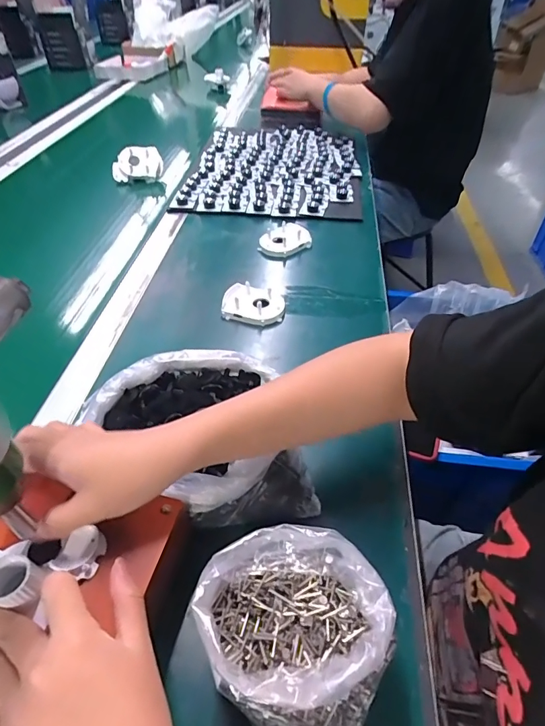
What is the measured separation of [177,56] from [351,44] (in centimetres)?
62.4

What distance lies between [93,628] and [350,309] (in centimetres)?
46.2

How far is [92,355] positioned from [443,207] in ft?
3.289

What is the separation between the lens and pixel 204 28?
149.3cm

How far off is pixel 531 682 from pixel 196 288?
0.551m

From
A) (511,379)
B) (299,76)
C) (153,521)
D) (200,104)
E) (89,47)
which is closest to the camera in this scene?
(511,379)

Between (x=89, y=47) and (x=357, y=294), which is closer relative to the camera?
(x=357, y=294)

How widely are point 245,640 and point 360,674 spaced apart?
7.3cm

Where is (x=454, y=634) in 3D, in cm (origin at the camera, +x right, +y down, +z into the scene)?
(12.6, 18.7, 29.3)

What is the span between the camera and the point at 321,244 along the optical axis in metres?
0.698

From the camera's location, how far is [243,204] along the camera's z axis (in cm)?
77.7

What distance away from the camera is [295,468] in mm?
373

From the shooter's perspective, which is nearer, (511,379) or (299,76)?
(511,379)

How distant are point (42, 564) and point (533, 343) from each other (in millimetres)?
340

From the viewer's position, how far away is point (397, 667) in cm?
30.2

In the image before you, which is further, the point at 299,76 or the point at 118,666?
the point at 299,76

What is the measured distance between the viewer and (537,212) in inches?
80.50

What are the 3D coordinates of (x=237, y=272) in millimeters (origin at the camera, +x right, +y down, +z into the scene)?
(-55, -140, 655)

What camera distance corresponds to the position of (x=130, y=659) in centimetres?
22.9

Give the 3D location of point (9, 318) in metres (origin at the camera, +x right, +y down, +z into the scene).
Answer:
(-0.148, -0.025, 0.239)

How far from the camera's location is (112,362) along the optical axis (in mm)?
514

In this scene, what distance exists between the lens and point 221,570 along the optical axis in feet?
0.904

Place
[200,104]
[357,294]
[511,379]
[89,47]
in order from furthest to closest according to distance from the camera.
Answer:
[200,104] > [89,47] > [357,294] > [511,379]
